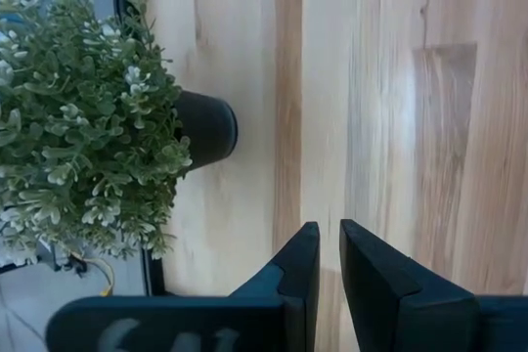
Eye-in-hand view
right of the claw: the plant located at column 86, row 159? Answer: No
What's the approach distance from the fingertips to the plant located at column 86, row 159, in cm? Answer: 5.2 centimetres
